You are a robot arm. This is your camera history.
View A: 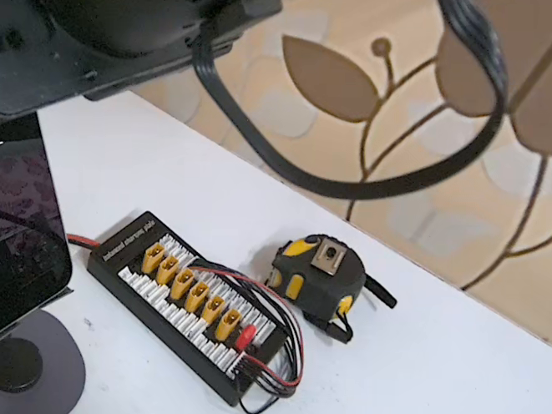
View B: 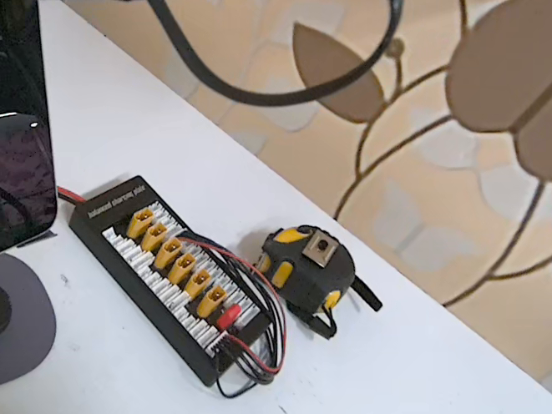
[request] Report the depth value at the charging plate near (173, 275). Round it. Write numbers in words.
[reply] thirty-six centimetres
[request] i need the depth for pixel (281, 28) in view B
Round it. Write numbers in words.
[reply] fifty-five centimetres
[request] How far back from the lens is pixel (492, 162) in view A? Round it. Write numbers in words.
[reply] fifty-five centimetres
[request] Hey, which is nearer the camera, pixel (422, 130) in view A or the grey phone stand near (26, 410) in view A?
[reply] the grey phone stand near (26, 410) in view A
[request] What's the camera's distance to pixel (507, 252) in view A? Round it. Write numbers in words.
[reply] fifty-nine centimetres
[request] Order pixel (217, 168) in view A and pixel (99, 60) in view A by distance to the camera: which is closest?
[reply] pixel (99, 60) in view A
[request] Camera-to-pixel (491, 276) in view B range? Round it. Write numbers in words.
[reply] fifty-eight centimetres
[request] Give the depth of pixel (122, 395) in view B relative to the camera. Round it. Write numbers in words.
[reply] thirty-one centimetres
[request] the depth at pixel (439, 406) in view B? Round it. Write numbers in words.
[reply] forty-four centimetres
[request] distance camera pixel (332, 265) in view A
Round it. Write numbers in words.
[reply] forty-four centimetres
